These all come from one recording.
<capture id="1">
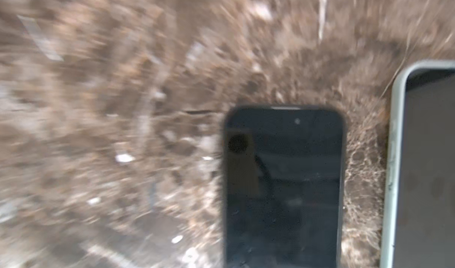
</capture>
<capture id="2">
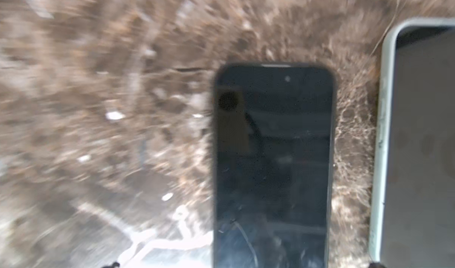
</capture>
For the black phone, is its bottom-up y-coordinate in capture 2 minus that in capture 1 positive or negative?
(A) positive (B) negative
A
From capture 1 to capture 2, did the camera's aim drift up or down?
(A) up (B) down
B
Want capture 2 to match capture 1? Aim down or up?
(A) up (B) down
A
